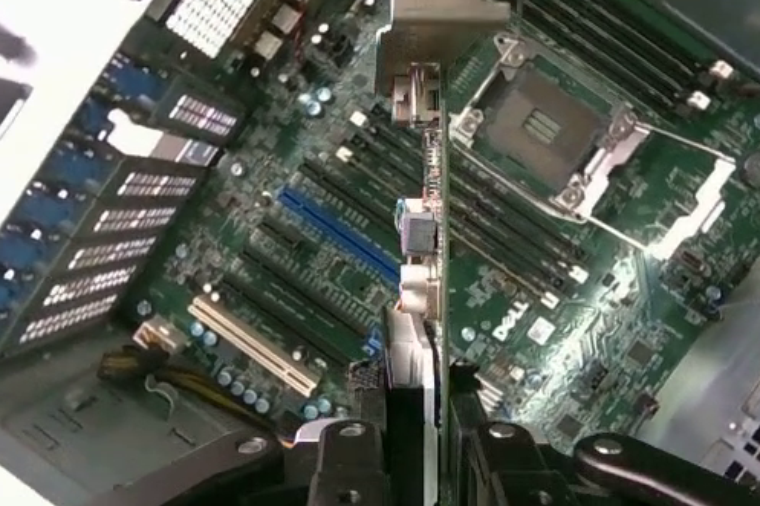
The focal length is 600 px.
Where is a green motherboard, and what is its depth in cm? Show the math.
Position in the image: (574, 321)
Endpoints: (240, 76), (690, 345)
Span in pixels = sqrt((690 - 240)^2 + (345 - 76)^2) = 524 px
True span: about 30.0 cm
Depth = focal length * true span / span in pixels = 600 * 30.0 / 524 = 34.4 cm
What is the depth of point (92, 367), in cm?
30.4
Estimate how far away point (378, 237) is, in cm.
34.9
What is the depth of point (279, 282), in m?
0.352
